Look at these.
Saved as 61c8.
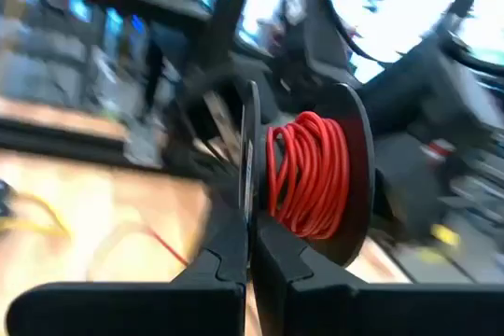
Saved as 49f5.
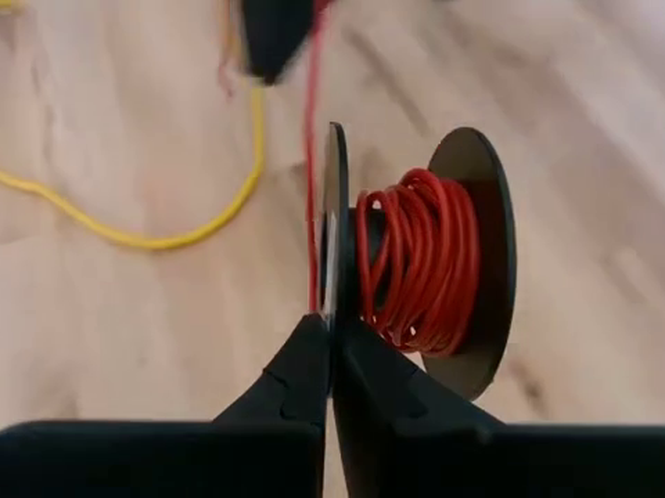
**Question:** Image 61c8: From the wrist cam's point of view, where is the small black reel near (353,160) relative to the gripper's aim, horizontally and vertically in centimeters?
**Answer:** Shift 4.0 centimeters to the right and 2.2 centimeters up.

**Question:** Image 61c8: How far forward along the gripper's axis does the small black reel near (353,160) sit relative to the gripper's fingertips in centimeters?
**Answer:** Roughly 0.8 centimeters ahead of the tips.

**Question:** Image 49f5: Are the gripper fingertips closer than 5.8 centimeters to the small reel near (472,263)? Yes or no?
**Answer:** Yes

